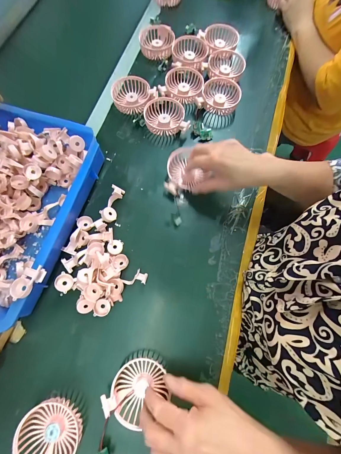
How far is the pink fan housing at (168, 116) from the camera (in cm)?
48.7
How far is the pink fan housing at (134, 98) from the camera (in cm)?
50.5
